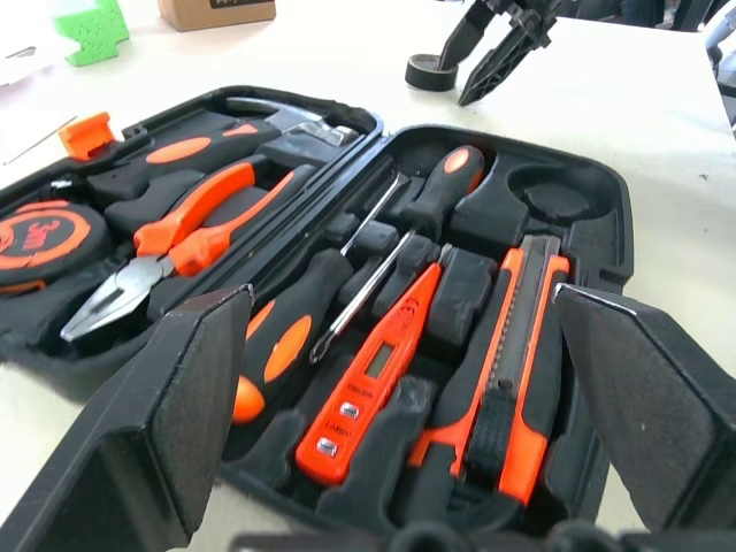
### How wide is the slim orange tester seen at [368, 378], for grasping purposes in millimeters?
18 mm

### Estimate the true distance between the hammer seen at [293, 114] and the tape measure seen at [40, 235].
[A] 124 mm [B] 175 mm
B

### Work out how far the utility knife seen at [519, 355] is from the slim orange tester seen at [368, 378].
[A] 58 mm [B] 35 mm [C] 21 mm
A

